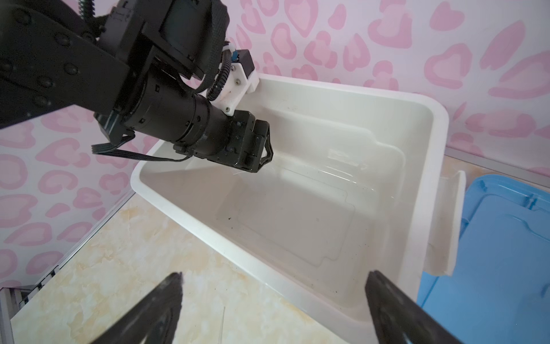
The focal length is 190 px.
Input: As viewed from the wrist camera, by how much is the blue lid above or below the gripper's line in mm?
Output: Target offset 154 millimetres down.
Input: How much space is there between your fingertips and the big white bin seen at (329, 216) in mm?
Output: 262 millimetres away.
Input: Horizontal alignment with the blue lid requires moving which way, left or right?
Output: That's right.
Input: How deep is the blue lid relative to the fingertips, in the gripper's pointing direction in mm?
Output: 79 millimetres ahead.
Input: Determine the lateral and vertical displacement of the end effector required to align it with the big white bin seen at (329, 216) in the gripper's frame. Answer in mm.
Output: Shift 101 millimetres right and 128 millimetres down.
